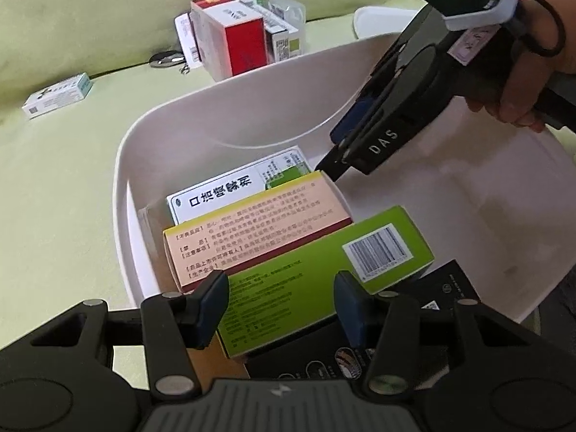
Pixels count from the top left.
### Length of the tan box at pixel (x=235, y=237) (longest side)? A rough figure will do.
about 105 mm

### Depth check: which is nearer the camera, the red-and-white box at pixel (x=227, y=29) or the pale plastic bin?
the pale plastic bin

